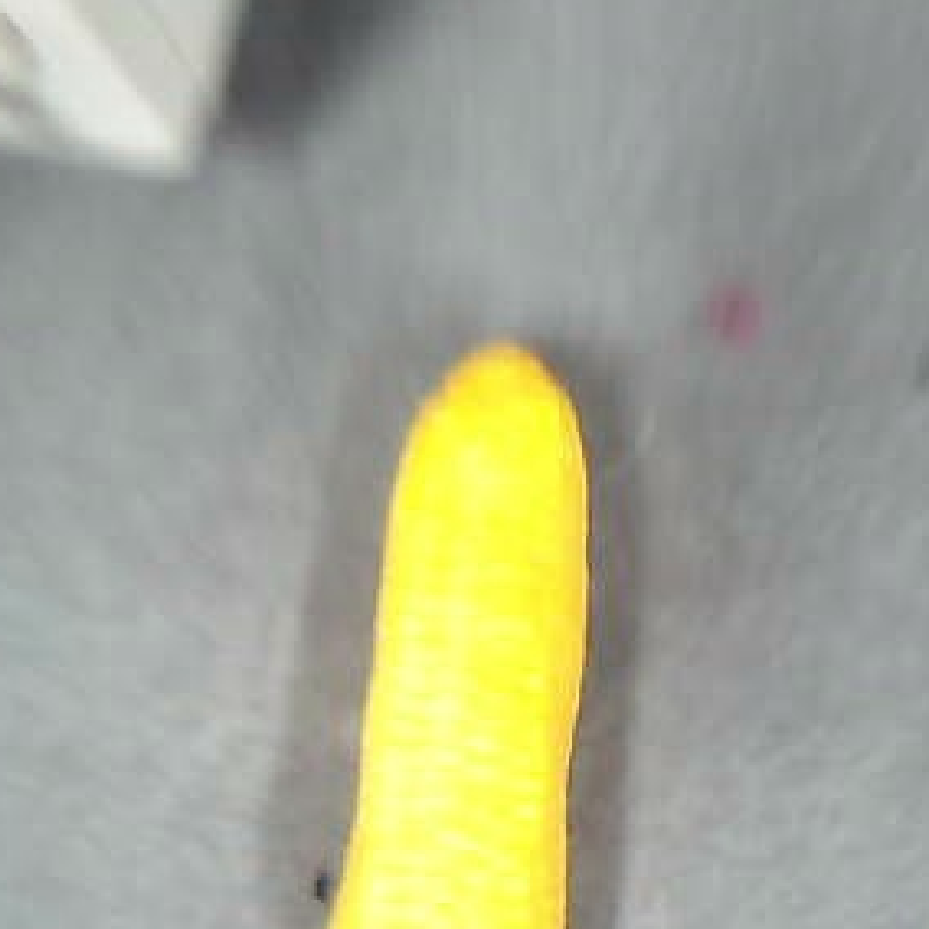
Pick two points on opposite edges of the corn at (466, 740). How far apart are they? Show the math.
Physical size ≈ 3.8 cm
Endpoints: (360, 724), (573, 757)
Size in pixels = √((573 − 360)² + (757 − 724)²) = 216 px
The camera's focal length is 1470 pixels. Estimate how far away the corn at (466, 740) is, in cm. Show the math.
Distance = focal length × physical size / size in pixels = 1470 × 3.8 / 216 = 25.9 cm
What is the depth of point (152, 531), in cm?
29.0
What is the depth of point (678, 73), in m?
0.284
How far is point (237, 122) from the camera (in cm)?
29.2
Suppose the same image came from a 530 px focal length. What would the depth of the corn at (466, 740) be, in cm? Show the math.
Distance = focal length × physical size / size in pixels = 530 × 3.8 / 216 = 9.3 cm
